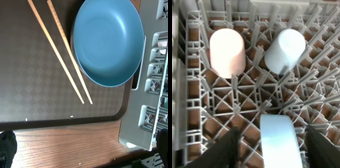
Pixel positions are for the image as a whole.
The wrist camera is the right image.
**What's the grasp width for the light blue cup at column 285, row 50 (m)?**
0.06 meters

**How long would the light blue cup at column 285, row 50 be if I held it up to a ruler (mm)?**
104 millimeters

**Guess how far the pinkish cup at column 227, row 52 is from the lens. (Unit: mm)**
255 millimeters

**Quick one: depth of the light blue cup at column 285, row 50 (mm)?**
297 millimeters

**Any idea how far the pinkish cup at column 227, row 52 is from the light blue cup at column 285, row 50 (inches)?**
4 inches

